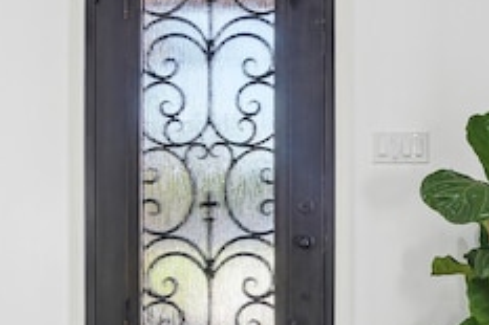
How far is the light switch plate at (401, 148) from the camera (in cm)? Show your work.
Opposite edges: (372, 148), (430, 148)
True span ≈ 21.1 cm
Apparent span = 430 - 372 = 58 px
Focal length ≈ 660 px
Depth = focal length · true span / apparent span = 660 · 21.1 / 58 = 240.1 cm
